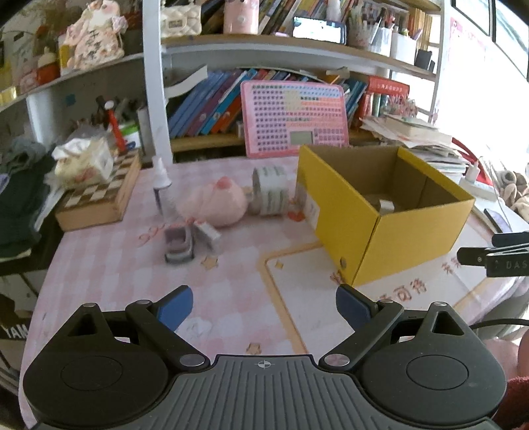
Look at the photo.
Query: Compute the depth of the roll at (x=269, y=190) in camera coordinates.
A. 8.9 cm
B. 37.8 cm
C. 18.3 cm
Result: B
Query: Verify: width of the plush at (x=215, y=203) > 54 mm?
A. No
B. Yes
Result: B
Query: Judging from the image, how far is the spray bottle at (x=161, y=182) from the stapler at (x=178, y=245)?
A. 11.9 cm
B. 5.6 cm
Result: A
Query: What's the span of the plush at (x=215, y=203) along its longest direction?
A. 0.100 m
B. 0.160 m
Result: A
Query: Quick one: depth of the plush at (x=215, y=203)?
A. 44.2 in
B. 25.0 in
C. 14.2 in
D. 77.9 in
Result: C
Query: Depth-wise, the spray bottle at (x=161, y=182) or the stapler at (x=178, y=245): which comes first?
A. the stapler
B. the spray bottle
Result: A
